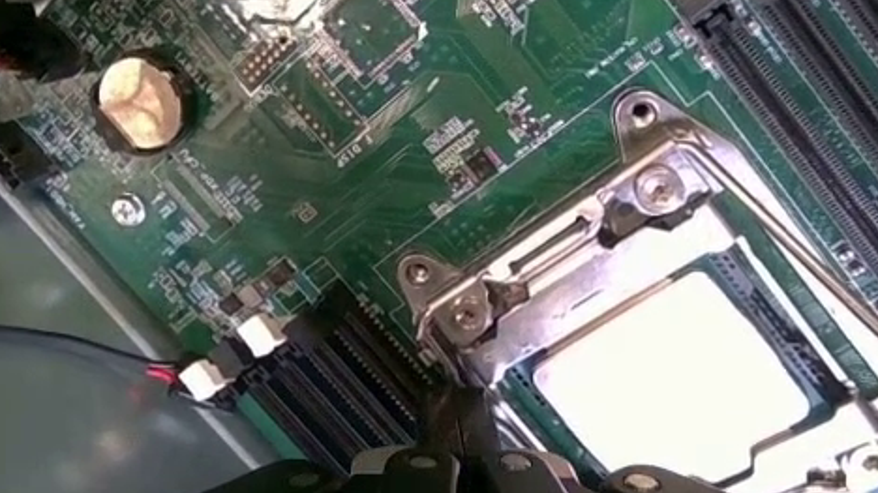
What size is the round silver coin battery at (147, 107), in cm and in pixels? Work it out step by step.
Actual size ≈ 2.1 cm
Edges: (116, 62), (171, 143)
Apparent size = √((171 − 116)² + (143 − 62)²) = 98 px
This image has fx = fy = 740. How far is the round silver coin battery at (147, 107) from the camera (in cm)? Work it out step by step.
Depth = focal length × actual size ÷ apparent size = 740 × 2.1 ÷ 98 = 15.9 cm
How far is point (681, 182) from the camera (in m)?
0.136
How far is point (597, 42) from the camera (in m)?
0.137
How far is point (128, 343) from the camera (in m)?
0.177
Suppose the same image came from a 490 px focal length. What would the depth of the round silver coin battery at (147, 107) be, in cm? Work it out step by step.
Depth = focal length × actual size ÷ apparent size = 490 × 2.1 ÷ 98 = 10.5 cm
